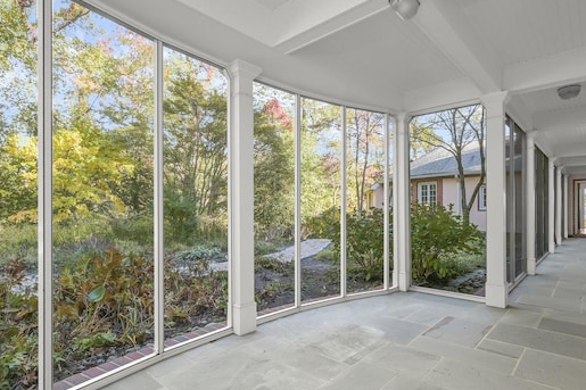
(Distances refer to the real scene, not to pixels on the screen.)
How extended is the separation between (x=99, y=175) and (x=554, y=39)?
399 centimetres

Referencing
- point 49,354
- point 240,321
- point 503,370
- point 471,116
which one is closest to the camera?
point 49,354

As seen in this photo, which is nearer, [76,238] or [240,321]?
[76,238]

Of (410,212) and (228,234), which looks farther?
(410,212)

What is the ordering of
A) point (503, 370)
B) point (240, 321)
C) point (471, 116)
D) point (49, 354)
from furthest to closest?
point (471, 116)
point (240, 321)
point (503, 370)
point (49, 354)

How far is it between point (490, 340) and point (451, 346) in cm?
41

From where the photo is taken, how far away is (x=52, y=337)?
80.0 inches

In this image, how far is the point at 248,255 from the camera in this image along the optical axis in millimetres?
3234

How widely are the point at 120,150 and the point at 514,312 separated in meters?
4.19

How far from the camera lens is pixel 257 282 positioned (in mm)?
3616

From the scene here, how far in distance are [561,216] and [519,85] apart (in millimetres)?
9445

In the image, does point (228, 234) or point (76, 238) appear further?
point (228, 234)

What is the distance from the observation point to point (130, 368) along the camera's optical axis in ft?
7.84

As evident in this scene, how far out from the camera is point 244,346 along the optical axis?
2.88 m

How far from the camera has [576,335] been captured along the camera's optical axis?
10.2 ft

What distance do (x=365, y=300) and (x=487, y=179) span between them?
6.68 feet

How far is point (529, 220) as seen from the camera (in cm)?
584

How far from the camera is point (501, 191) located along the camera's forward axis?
4.04m

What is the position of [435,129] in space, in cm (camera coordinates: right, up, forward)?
(190, 88, 471)

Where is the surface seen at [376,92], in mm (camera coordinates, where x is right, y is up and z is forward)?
(1028, 1266, 4374)

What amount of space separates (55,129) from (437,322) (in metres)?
3.58

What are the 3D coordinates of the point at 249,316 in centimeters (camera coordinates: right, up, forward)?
(-40, -112, 319)

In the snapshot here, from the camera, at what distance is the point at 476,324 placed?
11.1 feet
